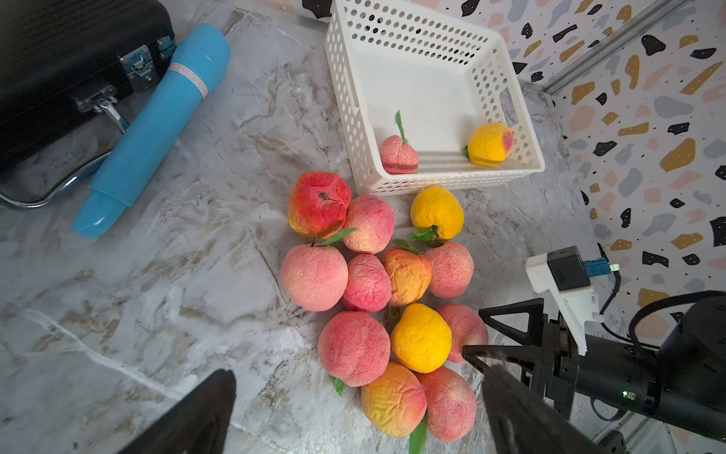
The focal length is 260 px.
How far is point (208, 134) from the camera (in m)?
0.290
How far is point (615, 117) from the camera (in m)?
0.610
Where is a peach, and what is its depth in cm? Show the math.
Pixel: (394, 396)
Endpoints: (372, 422), (418, 381)
Size in pixels = sqrt((418 - 372)**2 + (422 - 381)**2) = 62 px
Real size ~ 6.0 cm
Depth = focal length * real size / size in pixels = 260 * 6.0 / 62 = 25.2 cm
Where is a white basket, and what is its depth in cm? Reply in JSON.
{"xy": [414, 62], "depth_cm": 45.9}
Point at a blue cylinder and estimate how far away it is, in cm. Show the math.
Pixel: (200, 59)
Endpoints: (87, 237), (219, 31)
Size in pixels = sqrt((219 - 87)**2 + (237 - 31)**2) = 245 px
Real size ~ 23.0 cm
Depth = focal length * real size / size in pixels = 260 * 23.0 / 245 = 24.4 cm
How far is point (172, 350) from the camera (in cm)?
23.6
